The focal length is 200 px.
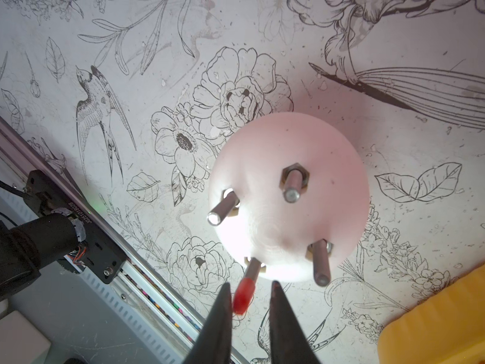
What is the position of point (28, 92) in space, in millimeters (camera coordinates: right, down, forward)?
(-308, -120, 304)

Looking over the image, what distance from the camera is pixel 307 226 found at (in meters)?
0.105

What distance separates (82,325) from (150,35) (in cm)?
49.9

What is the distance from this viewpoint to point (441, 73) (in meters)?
0.160

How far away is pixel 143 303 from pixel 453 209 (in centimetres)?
42.1

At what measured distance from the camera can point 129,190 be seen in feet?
0.964

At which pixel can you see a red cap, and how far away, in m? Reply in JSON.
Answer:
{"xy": [243, 297], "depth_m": 0.097}

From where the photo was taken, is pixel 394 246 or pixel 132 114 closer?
pixel 394 246

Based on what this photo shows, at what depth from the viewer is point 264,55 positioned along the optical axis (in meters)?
0.196

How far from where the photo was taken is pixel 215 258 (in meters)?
0.278

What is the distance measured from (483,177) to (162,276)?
1.269ft

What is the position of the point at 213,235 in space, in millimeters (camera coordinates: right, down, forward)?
(-37, 65, 270)

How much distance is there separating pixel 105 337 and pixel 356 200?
0.508 meters

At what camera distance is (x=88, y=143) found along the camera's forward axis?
29.5 centimetres

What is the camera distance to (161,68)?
23.2cm

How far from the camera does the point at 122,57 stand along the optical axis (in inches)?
9.57

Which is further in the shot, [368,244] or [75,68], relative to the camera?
[75,68]

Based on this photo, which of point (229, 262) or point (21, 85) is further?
point (21, 85)
